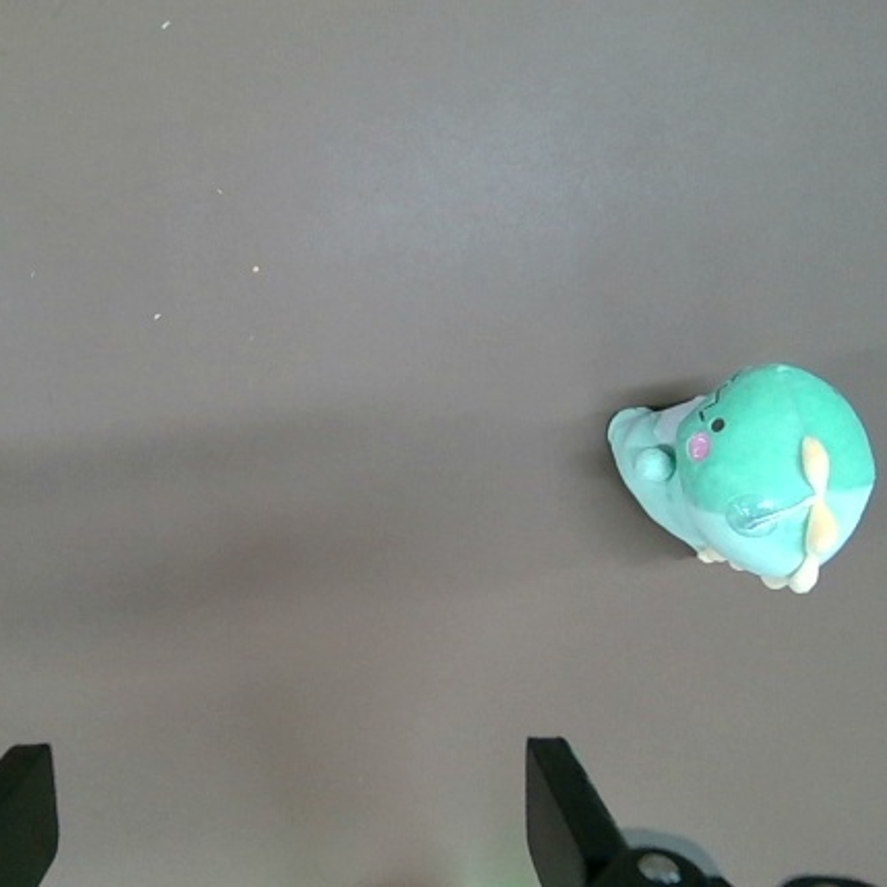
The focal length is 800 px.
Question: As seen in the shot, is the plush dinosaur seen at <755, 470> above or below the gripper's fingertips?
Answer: above

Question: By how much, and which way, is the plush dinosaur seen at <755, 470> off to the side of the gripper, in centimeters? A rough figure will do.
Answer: right 24

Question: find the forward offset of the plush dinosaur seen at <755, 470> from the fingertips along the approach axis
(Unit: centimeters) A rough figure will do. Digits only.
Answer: 28

